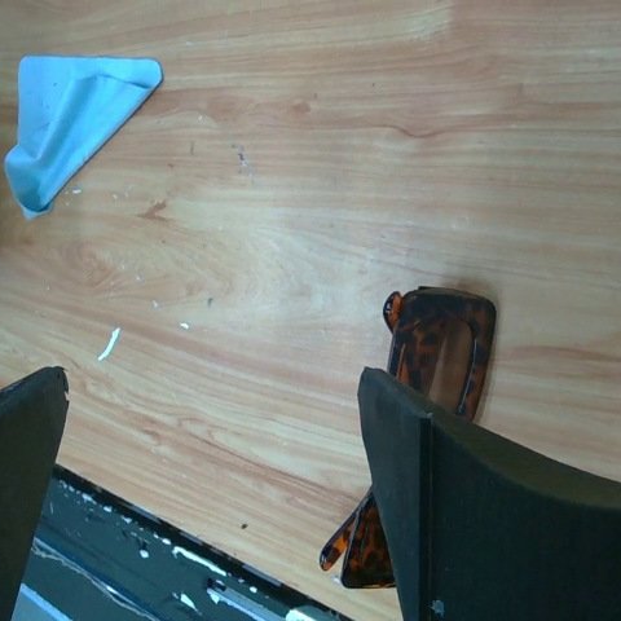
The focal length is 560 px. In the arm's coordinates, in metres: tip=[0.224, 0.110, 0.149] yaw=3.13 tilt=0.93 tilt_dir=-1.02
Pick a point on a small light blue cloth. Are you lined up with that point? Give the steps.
Small light blue cloth: pixel (79, 93)
Where the gripper would land if lowered vertically: (392, 321)
Gap right in the picture ≈ -0.202 m
Gap up in the picture ≈ 0.130 m
Picture right, in the arm's axes = (cos(yaw), sin(yaw)) = (cos(3.13), sin(3.13)) = (-1.000, 0.012)
Picture up, in the arm's axes = (-sin(yaw), cos(yaw)) = (-0.012, -1.000)
Move = gap right × picture right + gap up × picture up = -0.202 × (-1.000, 0.012) + 0.130 × (-0.012, -1.000) = (0.200, -0.132) m
Goal = tip + move = (0.224, 0.110) + (0.200, -0.132) = (0.424, -0.022) m
Distance to move = √(0.200² + (-0.132)²) = 0.240 m
Lined up (within 0.02 m)? 0.240 ≥ 0.02, so no
